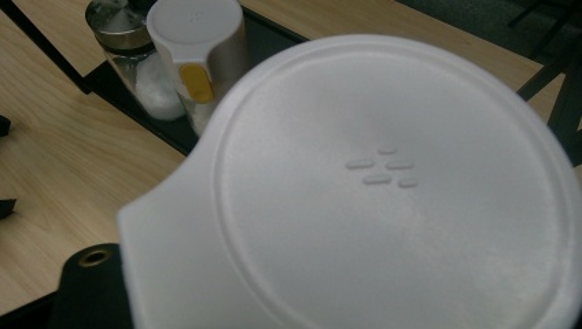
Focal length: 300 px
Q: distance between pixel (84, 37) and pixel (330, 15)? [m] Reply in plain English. It comes to 0.317 meters.
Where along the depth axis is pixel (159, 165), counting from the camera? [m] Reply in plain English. Around 0.297 meters.
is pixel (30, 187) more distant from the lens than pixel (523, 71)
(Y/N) N
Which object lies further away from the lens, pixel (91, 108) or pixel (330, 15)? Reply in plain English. The farther one is pixel (330, 15).
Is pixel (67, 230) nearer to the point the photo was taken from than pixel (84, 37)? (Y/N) Y
